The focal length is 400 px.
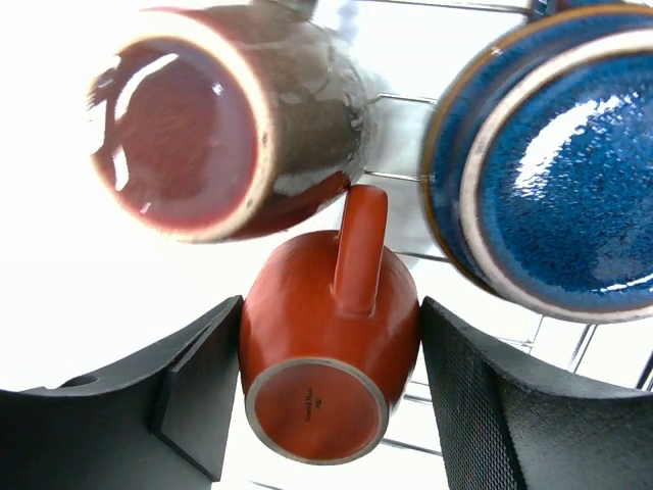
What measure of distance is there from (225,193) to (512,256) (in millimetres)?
53

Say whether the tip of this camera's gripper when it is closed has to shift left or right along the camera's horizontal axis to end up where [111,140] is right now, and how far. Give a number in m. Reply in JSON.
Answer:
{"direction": "left", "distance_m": 0.040}

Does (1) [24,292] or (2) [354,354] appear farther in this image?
(1) [24,292]

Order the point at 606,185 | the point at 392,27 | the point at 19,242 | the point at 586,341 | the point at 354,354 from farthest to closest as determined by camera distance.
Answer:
the point at 19,242 → the point at 586,341 → the point at 392,27 → the point at 354,354 → the point at 606,185

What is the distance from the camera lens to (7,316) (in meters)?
0.26

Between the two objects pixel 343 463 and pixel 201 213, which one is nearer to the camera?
pixel 201 213

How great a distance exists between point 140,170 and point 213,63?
0.03 meters

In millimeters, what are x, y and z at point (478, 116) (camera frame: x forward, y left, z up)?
(70, -25, 24)

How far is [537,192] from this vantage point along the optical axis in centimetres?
7.0

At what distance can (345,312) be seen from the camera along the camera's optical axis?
109mm

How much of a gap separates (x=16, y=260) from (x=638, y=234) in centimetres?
30.5

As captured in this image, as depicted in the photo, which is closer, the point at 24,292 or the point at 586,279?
the point at 586,279

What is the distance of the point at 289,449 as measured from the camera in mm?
100

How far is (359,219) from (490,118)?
0.164 ft

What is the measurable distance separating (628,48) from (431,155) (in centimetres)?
3.7

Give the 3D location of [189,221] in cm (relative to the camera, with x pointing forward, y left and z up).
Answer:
(7.5, 2.7, 0.6)

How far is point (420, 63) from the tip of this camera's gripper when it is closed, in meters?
0.10

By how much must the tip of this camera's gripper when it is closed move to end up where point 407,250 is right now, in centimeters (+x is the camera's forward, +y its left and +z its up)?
(3.3, -3.4, 1.8)

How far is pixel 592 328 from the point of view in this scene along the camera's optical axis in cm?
18.0

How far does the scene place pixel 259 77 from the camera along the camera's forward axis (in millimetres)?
66

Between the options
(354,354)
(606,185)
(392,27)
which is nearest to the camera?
(606,185)

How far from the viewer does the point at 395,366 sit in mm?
83

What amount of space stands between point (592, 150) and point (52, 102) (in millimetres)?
237

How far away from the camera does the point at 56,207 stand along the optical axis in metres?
0.22

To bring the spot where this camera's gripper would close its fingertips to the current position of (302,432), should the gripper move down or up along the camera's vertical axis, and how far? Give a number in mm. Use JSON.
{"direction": "down", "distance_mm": 32}

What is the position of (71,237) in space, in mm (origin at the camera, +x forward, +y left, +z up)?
(229, 151, 8)

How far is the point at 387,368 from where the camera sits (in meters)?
0.08
